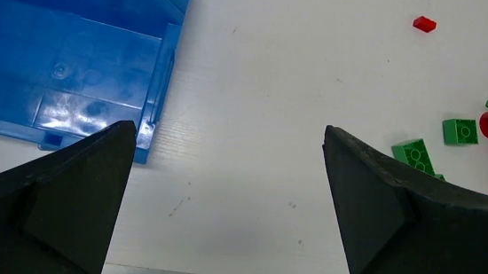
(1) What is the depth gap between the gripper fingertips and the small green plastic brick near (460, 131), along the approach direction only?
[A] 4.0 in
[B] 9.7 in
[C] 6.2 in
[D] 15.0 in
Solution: C
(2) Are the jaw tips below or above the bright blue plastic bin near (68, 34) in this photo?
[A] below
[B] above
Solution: A
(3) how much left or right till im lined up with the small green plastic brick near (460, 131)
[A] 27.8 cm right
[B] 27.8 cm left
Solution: A
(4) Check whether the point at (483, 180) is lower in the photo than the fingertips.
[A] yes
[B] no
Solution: A
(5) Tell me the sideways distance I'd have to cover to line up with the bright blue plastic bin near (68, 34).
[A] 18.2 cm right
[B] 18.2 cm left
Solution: B
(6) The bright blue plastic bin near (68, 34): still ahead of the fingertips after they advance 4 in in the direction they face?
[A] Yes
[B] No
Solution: A
